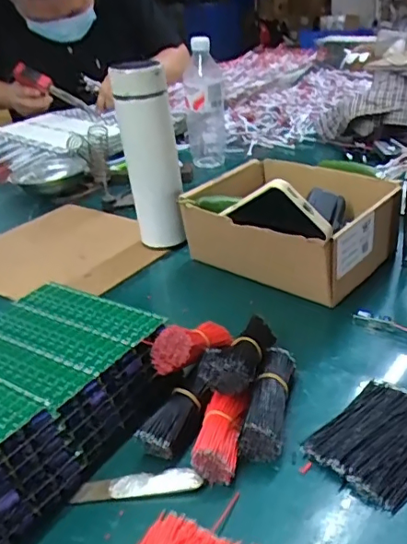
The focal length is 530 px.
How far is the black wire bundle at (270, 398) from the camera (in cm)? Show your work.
Edges: (277, 346), (258, 461)
Actual size ≈ 9.4 cm
Apparent size = √((277 − 258)² + (461 − 346)²) = 117 px
Depth = focal length × actual size / apparent size = 530 × 9.4 / 117 = 42.6 cm
